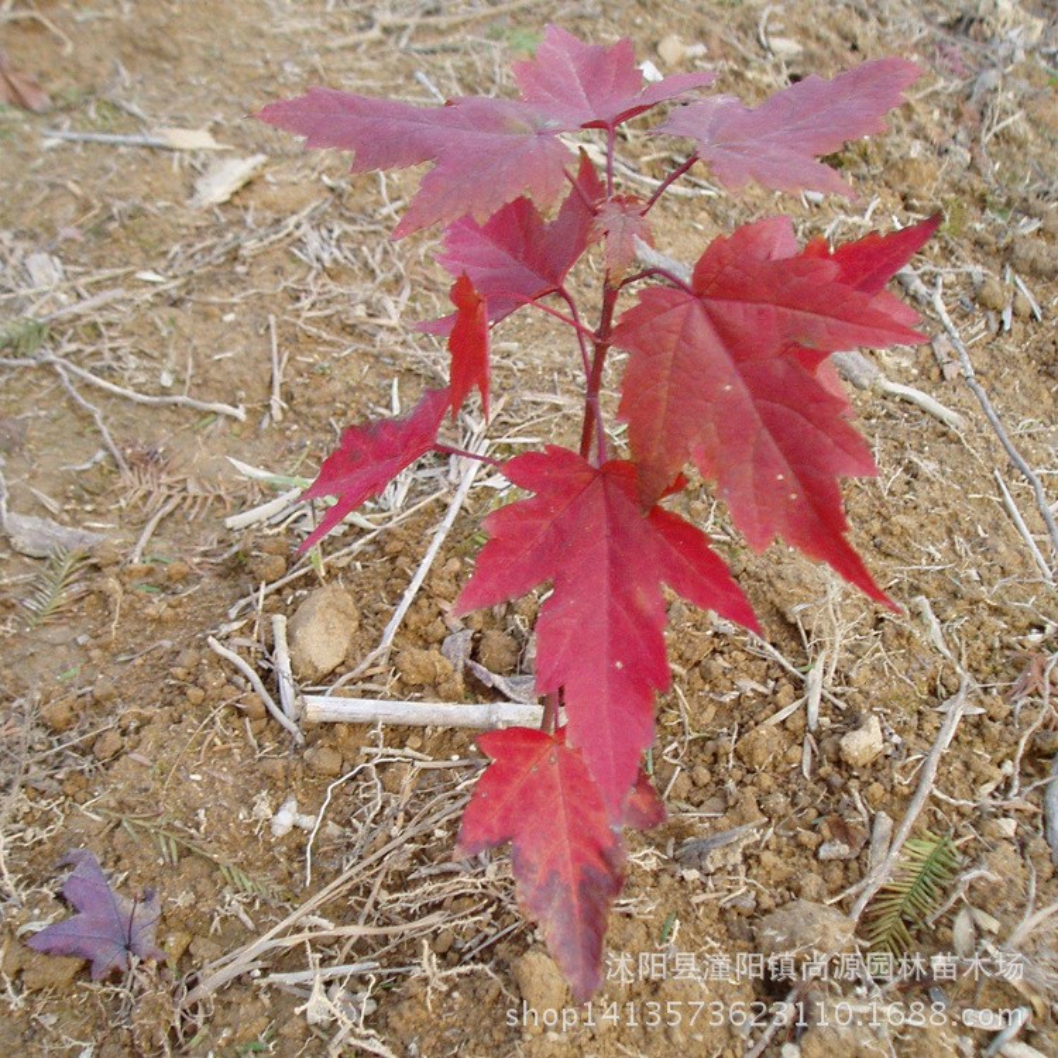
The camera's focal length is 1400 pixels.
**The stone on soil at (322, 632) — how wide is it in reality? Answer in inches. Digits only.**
0.8

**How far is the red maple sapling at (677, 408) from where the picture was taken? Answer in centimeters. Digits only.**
30.5

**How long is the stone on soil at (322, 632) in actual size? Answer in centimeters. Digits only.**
3.1

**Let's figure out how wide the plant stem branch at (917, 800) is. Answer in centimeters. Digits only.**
0.4

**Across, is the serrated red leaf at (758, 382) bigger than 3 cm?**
yep

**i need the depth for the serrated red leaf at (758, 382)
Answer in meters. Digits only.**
0.304

